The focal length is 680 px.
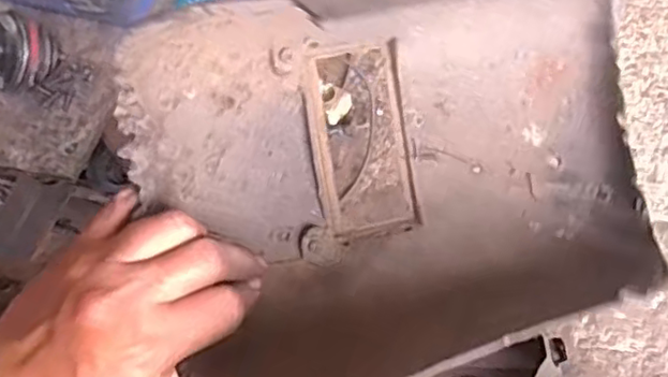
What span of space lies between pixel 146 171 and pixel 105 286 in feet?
0.21

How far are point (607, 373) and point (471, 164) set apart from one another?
0.57 m

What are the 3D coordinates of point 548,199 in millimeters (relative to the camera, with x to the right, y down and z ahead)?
(128, 6, 395)

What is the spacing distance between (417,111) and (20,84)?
1.686ft

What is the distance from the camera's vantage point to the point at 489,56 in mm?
394

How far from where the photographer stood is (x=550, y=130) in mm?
405

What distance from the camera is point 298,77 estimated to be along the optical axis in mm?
379

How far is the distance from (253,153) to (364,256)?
0.277 feet

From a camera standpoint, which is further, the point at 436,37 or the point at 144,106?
the point at 436,37

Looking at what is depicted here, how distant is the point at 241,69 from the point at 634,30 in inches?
38.19

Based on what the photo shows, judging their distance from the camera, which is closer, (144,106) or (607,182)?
(144,106)

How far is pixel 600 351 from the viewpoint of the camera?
85.2 centimetres

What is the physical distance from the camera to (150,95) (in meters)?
0.34

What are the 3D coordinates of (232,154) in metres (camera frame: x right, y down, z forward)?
(-0.055, -0.019, 0.379)

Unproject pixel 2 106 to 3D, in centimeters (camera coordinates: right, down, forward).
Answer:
(-35.4, -8.8, 76.1)

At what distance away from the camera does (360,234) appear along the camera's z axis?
39.7cm

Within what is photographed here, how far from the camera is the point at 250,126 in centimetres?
38.1

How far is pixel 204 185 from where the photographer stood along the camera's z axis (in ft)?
1.22

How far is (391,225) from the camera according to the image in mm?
398

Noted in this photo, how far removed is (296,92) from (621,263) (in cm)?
20.5
